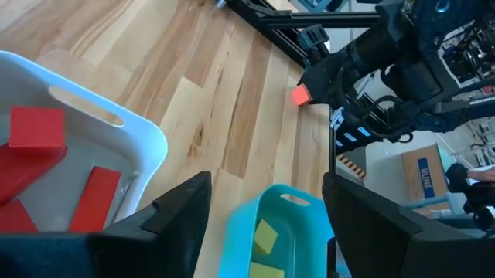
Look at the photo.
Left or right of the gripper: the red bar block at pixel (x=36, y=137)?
Left
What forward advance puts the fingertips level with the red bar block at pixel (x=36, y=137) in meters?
0.065 metres
